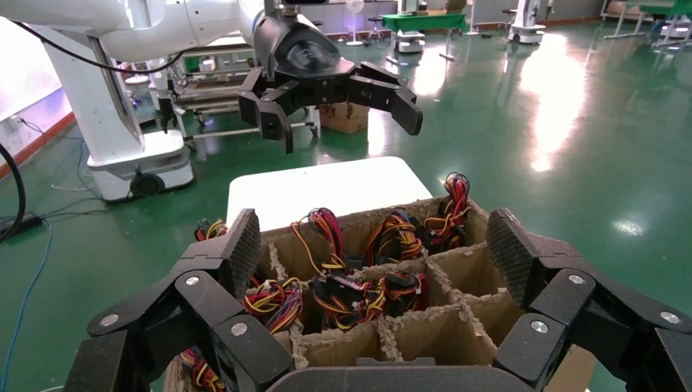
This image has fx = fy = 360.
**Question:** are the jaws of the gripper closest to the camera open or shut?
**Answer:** wide open

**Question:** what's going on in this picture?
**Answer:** a gripper's open jaws are over a divided cardboard box with bundles of colourful cables in it, while another robot arm hangs nearby in a room with a shiny green floor.

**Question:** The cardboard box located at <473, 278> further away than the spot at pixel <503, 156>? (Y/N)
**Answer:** N

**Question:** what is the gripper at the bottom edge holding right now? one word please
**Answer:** nothing

